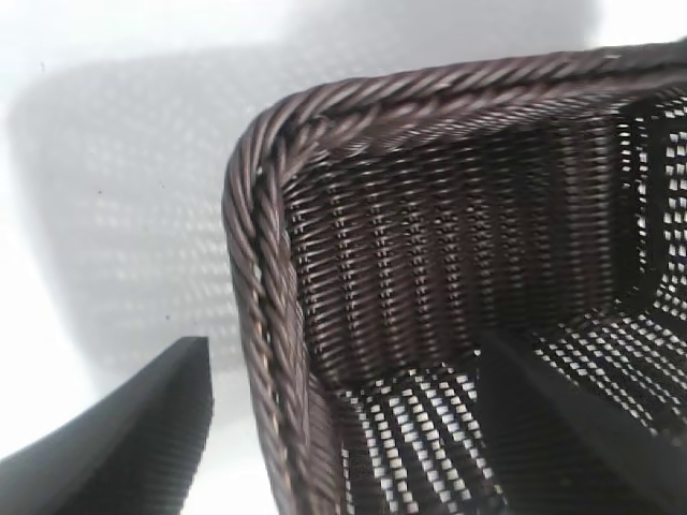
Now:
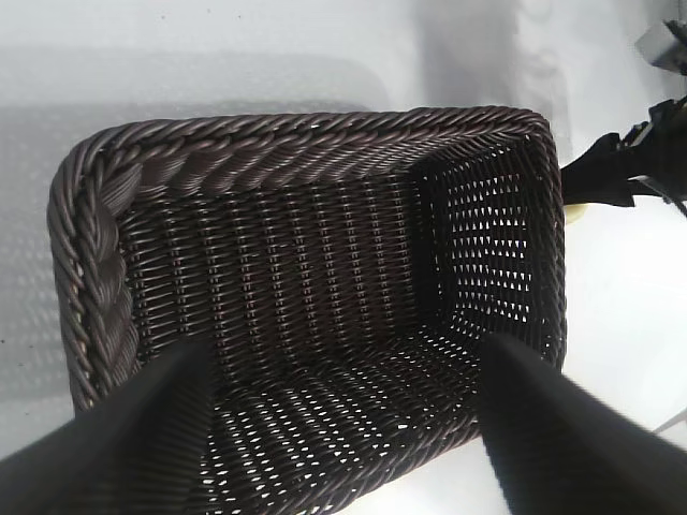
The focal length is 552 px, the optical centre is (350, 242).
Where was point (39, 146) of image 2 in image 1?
[193, 102]
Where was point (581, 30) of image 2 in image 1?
out of view
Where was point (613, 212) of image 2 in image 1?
out of view
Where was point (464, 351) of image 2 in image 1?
[673, 337]
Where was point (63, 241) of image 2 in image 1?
[240, 241]
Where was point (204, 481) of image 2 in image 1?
[381, 487]
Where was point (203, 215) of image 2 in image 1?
[369, 178]
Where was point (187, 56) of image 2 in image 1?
out of view
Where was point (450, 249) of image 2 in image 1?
[663, 210]
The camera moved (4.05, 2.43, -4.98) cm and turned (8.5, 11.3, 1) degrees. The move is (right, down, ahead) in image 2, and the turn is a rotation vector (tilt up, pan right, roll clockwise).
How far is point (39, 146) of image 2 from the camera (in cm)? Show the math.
Match in image 1: (193, 102)
Lens distortion: small
Corrected for the turn = (193, 102) rotated by (-8.5, -11.3, -1) degrees = (71, 183)
Parallax in y = 183 - 146 = 37 px
Pixels from centre = 183 - 242 = -59 px
Depth = (focal length * move down - pixels from centre * move ahead) / parallax = (552 * 2.43 - (-59) * (-4.98)) / 37 = (1341.36 - 293.82) / 37 = 1047.54 / 37 = 28.3 cm
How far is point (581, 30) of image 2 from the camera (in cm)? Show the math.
Match in image 1: out of view, so can't triangulate
Depth by eye ≈ 50.9 cm
